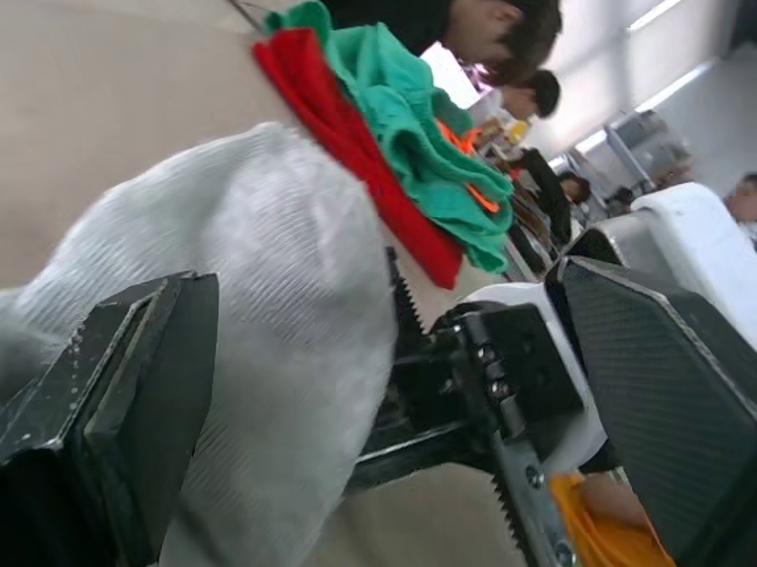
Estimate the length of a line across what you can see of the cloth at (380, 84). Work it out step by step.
Physical size ~ 24.3 cm
Edge pixels: (311, 1), (505, 235)
Apparent size = sqrt((505 - 311)**2 + (235 - 1)**2) = 304 px
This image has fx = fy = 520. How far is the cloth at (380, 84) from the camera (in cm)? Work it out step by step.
Distance from the camera = focal length * physical size / apparent size = 520 * 24.3 / 304 = 41.6 cm
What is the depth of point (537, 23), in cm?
103.2
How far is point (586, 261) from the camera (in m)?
0.098
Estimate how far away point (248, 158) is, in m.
0.122
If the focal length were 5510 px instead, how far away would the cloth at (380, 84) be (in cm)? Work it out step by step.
Distance from the camera = focal length * physical size / apparent size = 5510 * 24.3 / 304 = 440.4 cm
